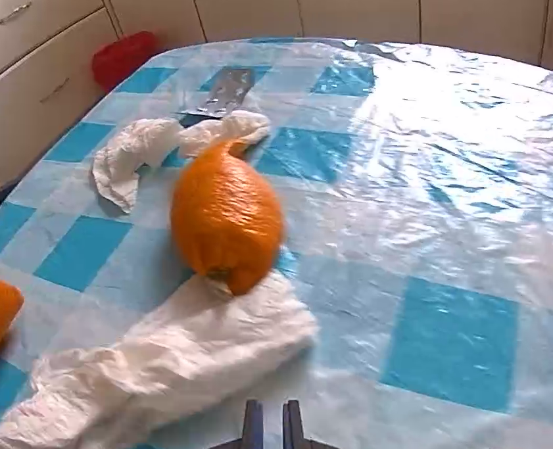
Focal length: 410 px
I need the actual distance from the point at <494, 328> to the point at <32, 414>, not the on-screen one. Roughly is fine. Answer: 195 mm
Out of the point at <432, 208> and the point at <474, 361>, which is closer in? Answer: The point at <474, 361>
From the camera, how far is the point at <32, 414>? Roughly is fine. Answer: 125 mm
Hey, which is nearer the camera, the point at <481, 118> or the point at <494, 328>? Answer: The point at <494, 328>
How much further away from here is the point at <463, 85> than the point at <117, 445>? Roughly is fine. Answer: 168 mm
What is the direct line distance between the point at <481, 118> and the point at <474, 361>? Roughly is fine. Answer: 197 mm
